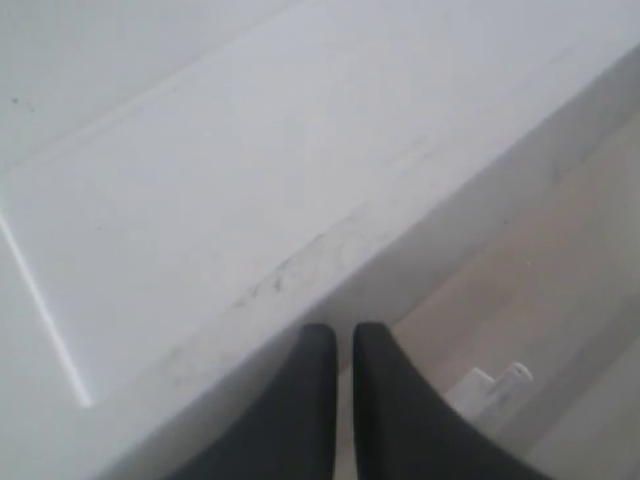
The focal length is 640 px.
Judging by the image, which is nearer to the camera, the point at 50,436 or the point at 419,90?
the point at 50,436

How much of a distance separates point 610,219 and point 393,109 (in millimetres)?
74

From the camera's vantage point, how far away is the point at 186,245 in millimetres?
189

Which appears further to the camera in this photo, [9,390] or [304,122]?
[304,122]

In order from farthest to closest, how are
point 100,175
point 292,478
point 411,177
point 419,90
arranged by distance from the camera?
1. point 100,175
2. point 419,90
3. point 411,177
4. point 292,478

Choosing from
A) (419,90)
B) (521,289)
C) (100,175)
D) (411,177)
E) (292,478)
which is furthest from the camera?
(100,175)

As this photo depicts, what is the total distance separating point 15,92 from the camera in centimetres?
30.4

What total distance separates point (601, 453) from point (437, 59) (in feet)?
0.46

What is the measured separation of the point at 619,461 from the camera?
21.1 centimetres

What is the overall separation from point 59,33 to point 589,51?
0.24 metres

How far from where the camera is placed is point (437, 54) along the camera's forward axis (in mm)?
229

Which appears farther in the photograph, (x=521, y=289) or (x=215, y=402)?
(x=521, y=289)

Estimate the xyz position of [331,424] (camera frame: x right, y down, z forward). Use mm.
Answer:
(2, 26, 92)

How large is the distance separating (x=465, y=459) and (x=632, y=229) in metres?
0.14

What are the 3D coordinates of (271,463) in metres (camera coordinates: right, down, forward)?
(-0.005, 0.024, 0.070)

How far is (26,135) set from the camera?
31.1 centimetres

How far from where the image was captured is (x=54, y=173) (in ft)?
0.93

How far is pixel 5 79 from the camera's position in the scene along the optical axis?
30.1 cm

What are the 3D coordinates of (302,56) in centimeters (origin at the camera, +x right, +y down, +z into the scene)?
(-0.7, -8.1, 28.2)

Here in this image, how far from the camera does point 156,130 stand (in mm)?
279

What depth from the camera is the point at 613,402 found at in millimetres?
198

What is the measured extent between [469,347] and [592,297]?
0.04 m

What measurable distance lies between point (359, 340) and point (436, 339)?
0.06 m
